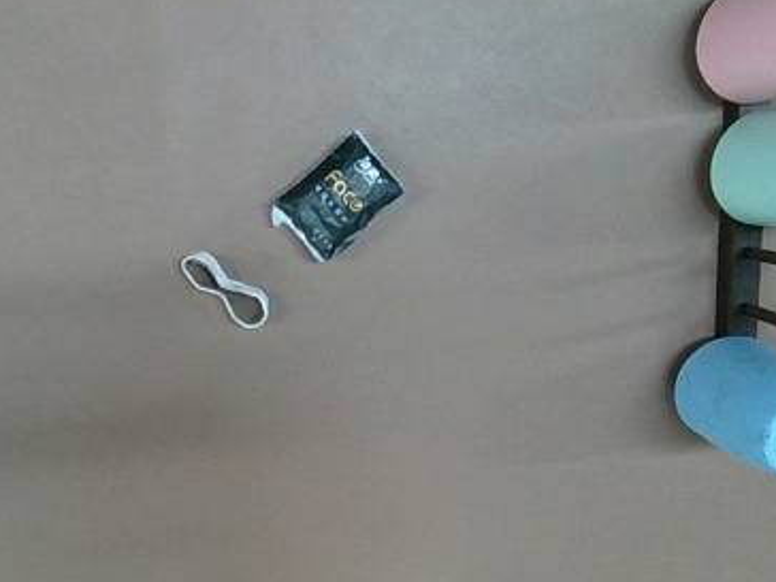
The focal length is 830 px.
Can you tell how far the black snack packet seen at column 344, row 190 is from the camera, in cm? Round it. Looks like 56cm.
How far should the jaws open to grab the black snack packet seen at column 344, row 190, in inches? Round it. It's about 3in across.
